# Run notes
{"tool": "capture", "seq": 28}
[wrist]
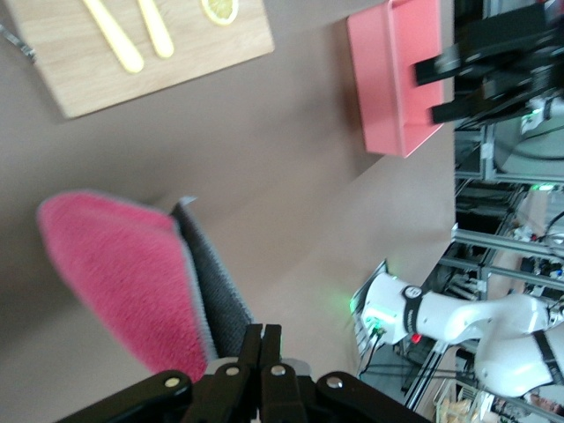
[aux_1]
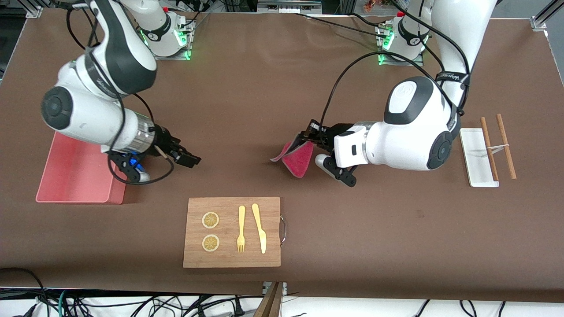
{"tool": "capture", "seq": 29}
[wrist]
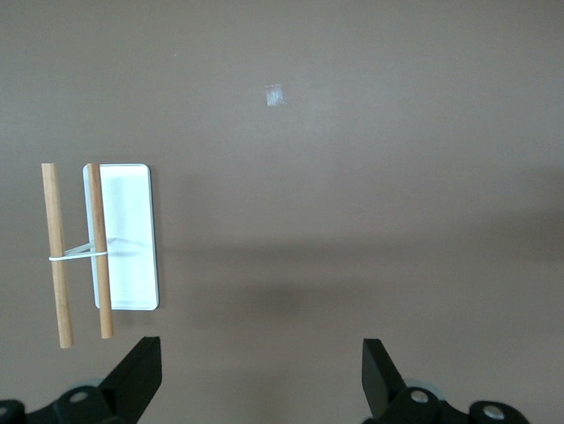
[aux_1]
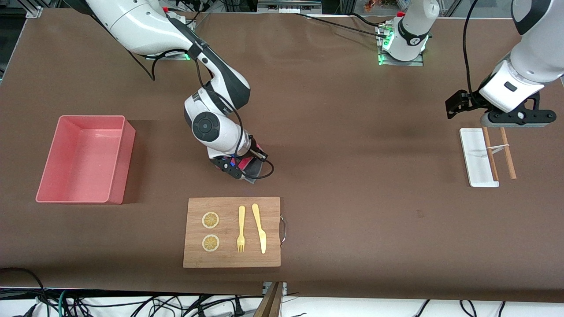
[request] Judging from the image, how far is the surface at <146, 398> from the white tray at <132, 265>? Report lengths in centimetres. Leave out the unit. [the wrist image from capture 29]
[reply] 46.5
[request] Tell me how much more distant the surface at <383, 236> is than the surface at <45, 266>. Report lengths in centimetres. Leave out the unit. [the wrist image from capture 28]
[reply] 59.9
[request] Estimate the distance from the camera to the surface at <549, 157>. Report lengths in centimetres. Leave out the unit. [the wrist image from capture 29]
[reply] 50.7
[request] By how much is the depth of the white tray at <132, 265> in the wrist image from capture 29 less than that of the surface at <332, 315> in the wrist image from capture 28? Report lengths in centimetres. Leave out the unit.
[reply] 27.2
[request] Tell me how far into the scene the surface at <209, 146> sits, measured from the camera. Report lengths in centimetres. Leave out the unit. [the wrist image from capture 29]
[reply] 53.3
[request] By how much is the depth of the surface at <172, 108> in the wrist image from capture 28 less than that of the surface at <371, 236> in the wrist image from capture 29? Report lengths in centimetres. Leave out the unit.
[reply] 7.0
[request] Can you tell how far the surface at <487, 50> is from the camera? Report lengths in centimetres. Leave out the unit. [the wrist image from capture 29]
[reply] 49.4
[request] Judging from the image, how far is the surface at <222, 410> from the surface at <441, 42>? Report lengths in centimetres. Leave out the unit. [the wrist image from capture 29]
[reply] 68.3
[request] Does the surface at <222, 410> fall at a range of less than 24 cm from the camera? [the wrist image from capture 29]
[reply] No.
